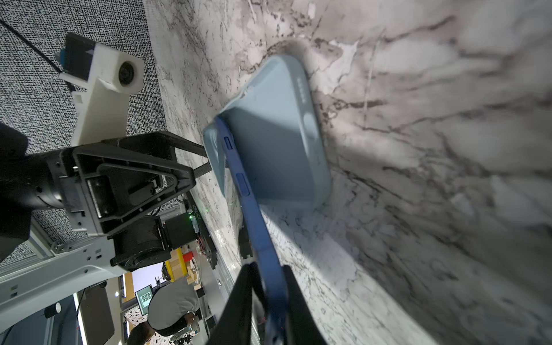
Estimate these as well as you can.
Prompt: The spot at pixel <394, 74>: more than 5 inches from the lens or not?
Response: No.

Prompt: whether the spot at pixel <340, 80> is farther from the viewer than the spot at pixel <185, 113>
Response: No.

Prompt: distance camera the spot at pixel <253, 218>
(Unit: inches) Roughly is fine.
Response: 4

